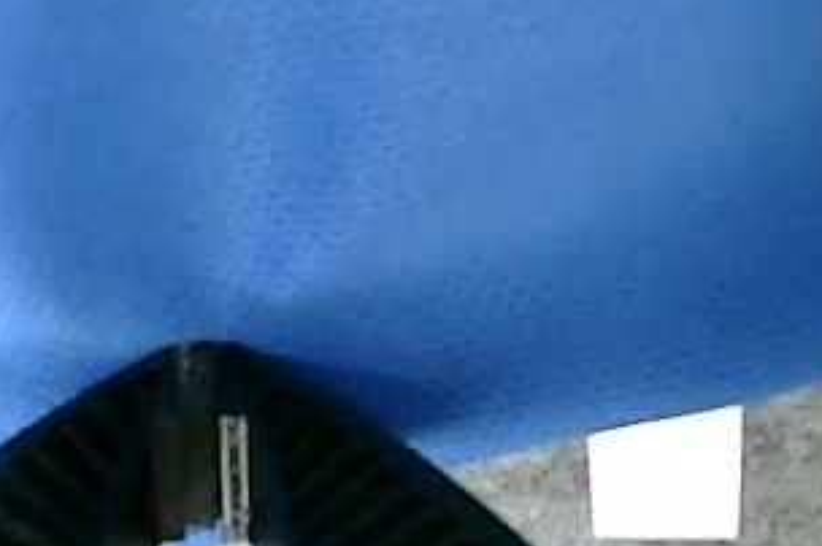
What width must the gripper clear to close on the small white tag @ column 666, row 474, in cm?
1.6 cm
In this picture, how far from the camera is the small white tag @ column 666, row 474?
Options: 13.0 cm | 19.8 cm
13.0 cm
